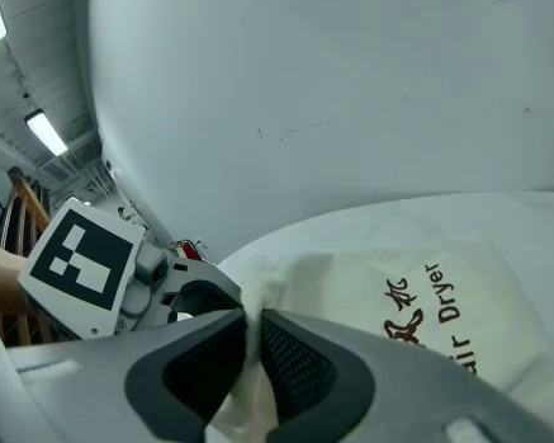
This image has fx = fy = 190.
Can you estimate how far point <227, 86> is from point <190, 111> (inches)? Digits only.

8.8

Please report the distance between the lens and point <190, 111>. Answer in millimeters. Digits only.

554

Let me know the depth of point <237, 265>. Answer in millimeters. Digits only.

412

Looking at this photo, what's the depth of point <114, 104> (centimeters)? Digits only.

94.2

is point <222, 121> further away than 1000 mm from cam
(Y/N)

N

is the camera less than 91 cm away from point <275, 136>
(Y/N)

Y

